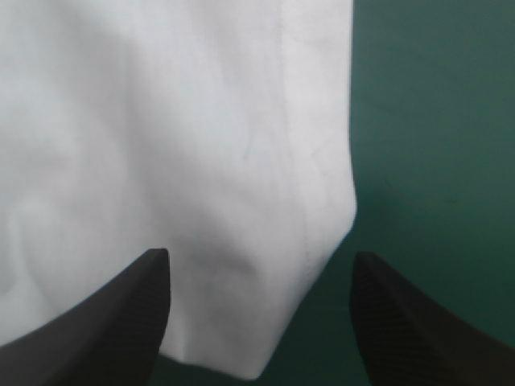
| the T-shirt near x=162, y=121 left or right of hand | left |
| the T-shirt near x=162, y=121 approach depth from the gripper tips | 1.3 inches |
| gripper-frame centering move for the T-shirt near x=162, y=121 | left by 1.4 inches, then up by 1.6 inches |
